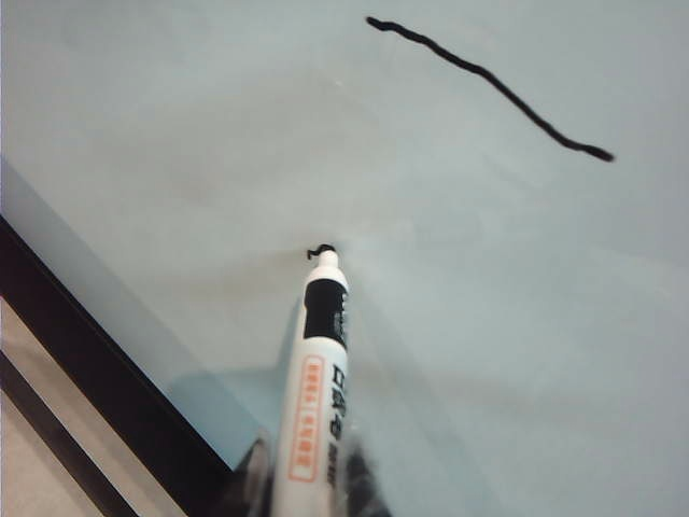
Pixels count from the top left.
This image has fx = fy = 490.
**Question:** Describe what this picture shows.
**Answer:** A white marker with a black band is held with its tip against a pale, dark-edged board that has black ink strokes on it.

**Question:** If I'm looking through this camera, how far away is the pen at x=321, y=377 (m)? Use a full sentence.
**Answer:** The z-distance from the camera to the pen at x=321, y=377 is 0.110 m.

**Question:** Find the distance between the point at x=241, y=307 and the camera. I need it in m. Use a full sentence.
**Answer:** Measured from the camera, the point at x=241, y=307 is 0.238 m away.

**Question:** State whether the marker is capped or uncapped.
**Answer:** The marker is uncapped.

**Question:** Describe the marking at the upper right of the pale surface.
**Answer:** A slightly wavy, diagonal black line

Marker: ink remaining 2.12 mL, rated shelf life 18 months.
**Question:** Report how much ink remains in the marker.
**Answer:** The marker has 2.12 mL of ink remaining.

